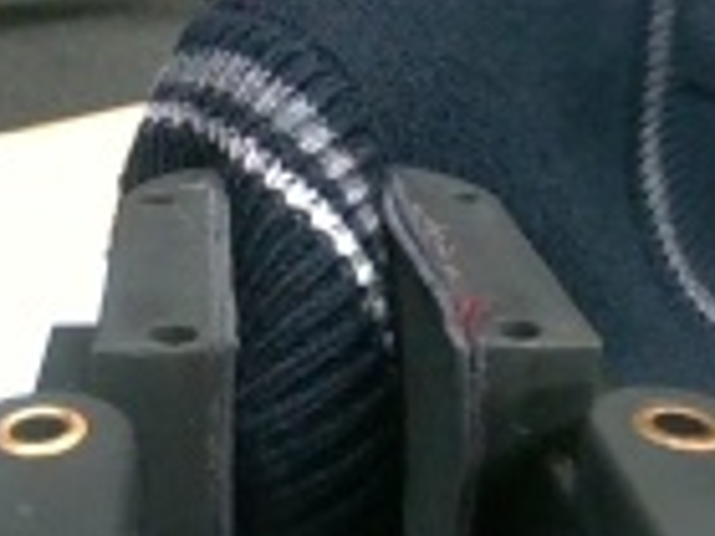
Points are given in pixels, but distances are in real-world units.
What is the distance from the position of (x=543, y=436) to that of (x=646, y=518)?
1.9 centimetres

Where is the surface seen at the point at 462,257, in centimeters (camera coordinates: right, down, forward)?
(0.9, -0.1, 10.0)

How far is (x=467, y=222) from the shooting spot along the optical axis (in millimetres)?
107

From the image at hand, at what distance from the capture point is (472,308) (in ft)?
0.30

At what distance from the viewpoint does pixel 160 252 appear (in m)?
0.10

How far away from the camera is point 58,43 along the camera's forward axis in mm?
1753

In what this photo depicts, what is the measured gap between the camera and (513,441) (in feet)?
0.29

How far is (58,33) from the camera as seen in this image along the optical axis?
1780mm

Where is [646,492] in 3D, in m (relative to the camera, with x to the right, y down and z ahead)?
(0.018, 0.015, 0.073)

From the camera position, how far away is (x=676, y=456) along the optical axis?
0.08m

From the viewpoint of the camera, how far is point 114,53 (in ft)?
5.79

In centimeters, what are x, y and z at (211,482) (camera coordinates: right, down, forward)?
(-1.2, 1.7, 8.6)

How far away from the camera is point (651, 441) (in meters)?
0.08
